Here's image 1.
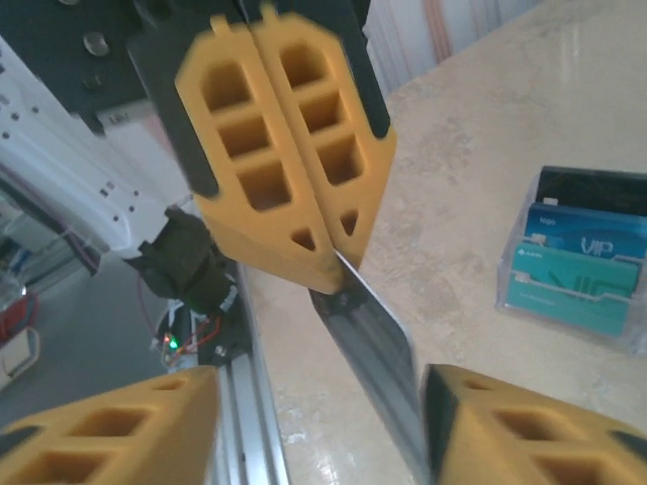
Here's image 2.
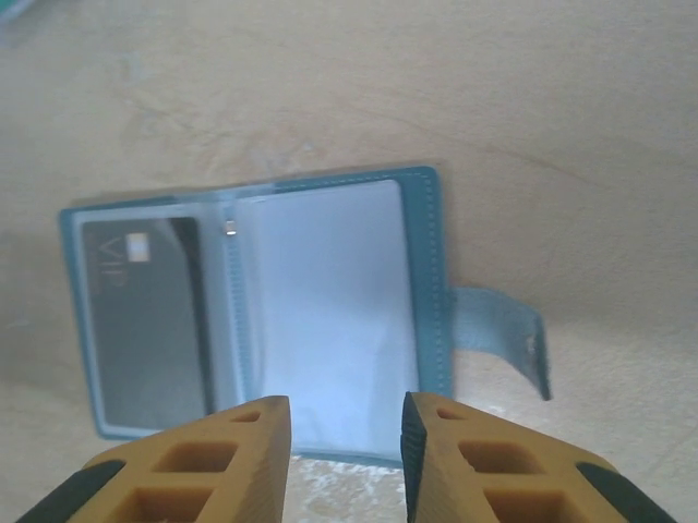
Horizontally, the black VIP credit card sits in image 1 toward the right.
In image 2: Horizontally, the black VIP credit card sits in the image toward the left.
